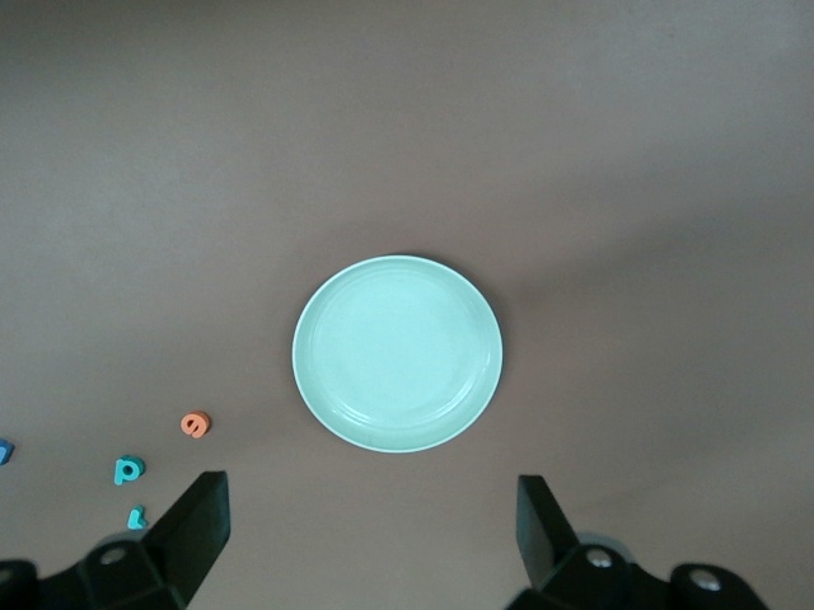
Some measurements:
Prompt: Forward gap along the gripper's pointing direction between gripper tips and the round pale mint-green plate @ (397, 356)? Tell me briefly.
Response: Close to 32.2cm.

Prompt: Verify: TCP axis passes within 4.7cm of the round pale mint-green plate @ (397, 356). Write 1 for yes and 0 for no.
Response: 1

